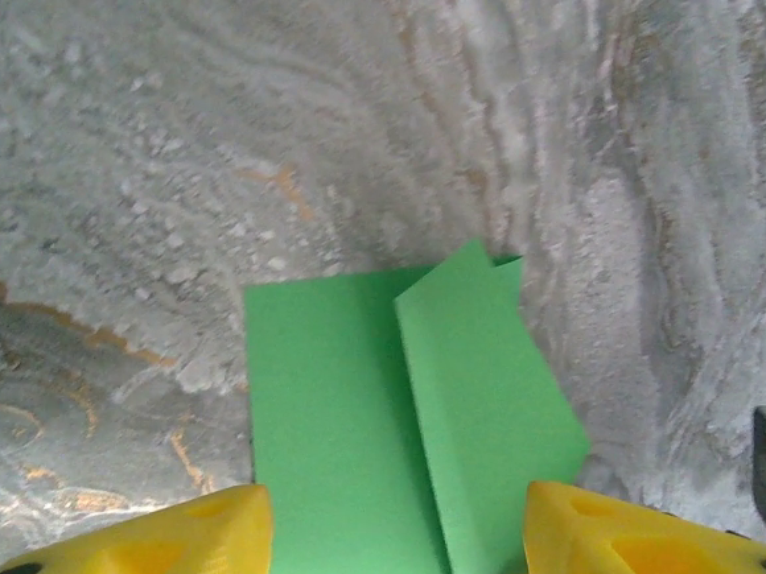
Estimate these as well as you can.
gripper has to go left to reach the green paper at (501,429)? Return a boolean.

False

How deep is the green sheet at (362,554) relative to the fingertips, in the gripper's pointing direction (inches)?

2.1 inches

How much further along its pointing direction must the tool tip go to reach the level of the green paper at (501,429) (inches)?

3.5 inches

how far left-right is the green sheet at (362,554) relative to the hand
In inches, please.

0.4 inches to the left

